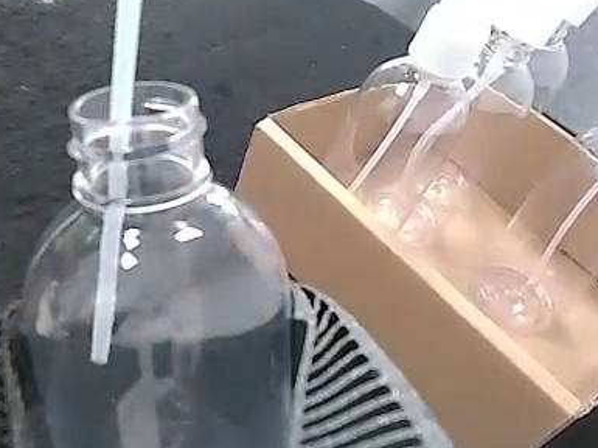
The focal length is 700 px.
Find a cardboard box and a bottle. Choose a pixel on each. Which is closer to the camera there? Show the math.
Cardboard box: pixel (500, 389), depth ≈ 22.9 cm
Bottle: pixel (168, 433), depth ≈ 11.8 cm
Comparison: 11.8 < 22.9
Closer to the camera: bottle
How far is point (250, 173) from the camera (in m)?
0.301
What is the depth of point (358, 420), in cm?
9.8
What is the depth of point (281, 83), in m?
0.402
